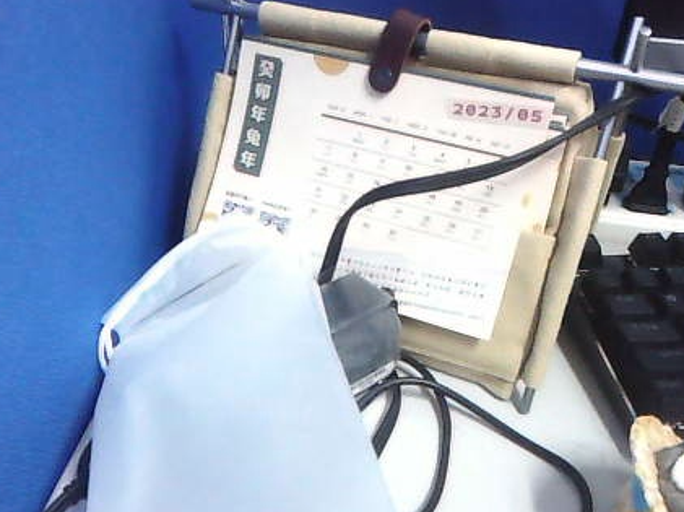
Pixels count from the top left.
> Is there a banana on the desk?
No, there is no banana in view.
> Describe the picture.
A desk calendar on a tan stand sits on a white desk against a blue partition, with a pale drawstring-like pouch, black cables and part of a black keyboard around it.
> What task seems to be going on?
The task isn't clear, but the pale pouch in the foreground may be being handled near the calendar.
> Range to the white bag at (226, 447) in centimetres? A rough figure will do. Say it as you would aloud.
Twenty-five centimetres.
